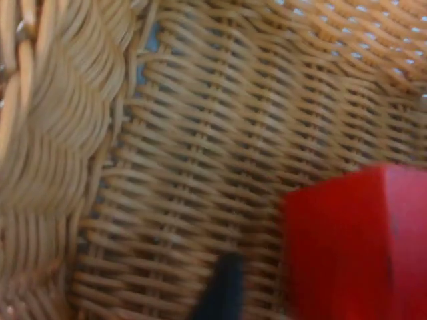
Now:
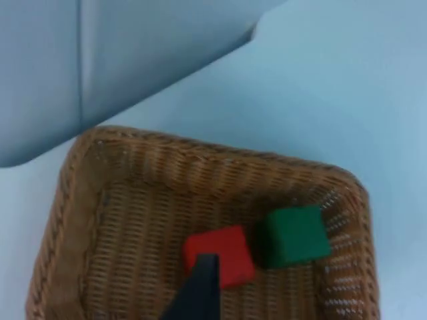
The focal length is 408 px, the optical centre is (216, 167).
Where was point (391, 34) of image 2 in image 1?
out of view
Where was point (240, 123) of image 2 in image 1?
out of view
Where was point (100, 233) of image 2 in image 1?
[131, 115]
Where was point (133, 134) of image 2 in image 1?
out of view
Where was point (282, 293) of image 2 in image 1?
out of view
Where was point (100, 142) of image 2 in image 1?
out of view
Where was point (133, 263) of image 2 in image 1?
[201, 201]
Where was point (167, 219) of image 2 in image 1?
[283, 114]
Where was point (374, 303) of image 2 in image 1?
out of view
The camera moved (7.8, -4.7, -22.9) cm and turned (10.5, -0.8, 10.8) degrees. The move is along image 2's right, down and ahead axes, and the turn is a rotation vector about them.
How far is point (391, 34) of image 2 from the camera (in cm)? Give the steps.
Same point in image 1: out of view, so can't triangulate
Depth by eye ≈ 64.2 cm
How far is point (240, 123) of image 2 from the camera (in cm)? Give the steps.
Same point in image 1: out of view, so can't triangulate
Depth by eye ≈ 49.1 cm
